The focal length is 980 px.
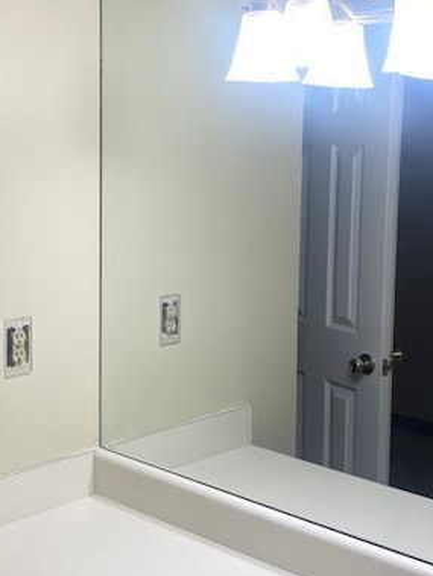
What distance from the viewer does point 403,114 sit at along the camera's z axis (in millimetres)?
1749

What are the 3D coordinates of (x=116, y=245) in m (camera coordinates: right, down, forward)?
(-0.22, -0.09, 2.10)

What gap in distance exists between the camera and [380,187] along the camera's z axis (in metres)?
1.80

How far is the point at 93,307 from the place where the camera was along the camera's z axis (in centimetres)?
211

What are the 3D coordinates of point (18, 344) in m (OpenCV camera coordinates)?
(-0.40, 0.11, 1.95)

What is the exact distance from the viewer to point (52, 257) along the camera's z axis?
2.00 m

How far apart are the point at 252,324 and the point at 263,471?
30cm

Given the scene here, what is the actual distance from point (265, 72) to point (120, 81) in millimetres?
355

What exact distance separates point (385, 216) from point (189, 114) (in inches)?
20.0

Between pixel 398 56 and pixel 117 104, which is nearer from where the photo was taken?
pixel 398 56

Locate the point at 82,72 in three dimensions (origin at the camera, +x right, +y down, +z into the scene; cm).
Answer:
(-28, -45, 201)

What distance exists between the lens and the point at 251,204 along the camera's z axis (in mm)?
2029

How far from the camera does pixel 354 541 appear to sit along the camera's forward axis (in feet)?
5.72

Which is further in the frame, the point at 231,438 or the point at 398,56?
the point at 231,438

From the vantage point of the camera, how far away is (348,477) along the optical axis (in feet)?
6.07

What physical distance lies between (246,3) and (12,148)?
53cm

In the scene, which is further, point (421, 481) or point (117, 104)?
point (117, 104)

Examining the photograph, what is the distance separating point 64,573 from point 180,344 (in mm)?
574

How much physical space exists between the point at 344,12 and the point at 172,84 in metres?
0.43

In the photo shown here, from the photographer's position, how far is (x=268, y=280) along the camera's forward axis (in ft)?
6.62

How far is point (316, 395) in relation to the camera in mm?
1934
